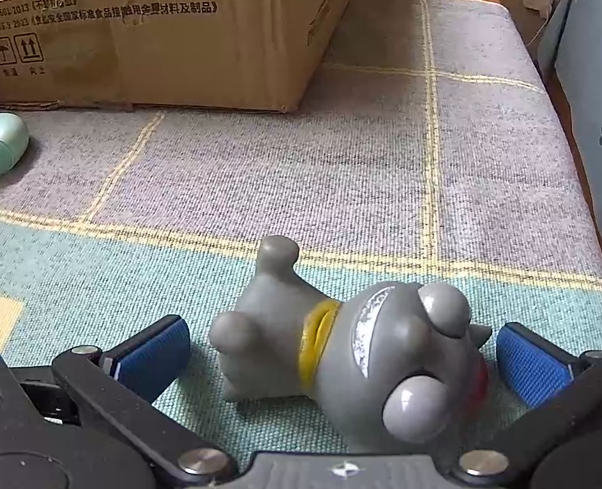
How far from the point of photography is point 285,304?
0.392 ft

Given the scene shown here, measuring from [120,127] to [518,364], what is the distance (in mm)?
223

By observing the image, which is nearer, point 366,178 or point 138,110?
point 366,178

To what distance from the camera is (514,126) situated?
0.231 metres

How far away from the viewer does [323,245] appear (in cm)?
18.1

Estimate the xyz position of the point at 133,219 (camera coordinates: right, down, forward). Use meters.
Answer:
(-0.072, -0.010, 0.194)

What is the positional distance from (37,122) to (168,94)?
0.307 feet

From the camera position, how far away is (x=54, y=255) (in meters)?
0.182

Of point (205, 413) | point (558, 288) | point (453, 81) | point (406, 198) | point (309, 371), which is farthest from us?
point (453, 81)

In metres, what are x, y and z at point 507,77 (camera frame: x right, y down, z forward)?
(0.129, -0.105, 0.267)

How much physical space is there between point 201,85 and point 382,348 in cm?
17.9

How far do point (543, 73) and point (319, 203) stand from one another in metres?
1.150

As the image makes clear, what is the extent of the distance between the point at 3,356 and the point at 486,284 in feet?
0.597

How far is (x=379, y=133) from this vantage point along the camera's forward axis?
226 mm

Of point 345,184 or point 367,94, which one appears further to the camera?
point 367,94

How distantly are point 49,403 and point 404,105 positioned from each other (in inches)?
8.67

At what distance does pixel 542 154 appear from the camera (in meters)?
0.213

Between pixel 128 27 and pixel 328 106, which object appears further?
pixel 328 106

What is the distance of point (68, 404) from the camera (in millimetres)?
85

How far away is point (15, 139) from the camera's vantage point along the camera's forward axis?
0.218 meters

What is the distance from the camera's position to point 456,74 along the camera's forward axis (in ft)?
0.886

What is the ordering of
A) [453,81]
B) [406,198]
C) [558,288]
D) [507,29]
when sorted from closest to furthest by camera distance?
[558,288]
[406,198]
[453,81]
[507,29]

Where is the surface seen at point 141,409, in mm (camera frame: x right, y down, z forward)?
(-27, 28, 74)
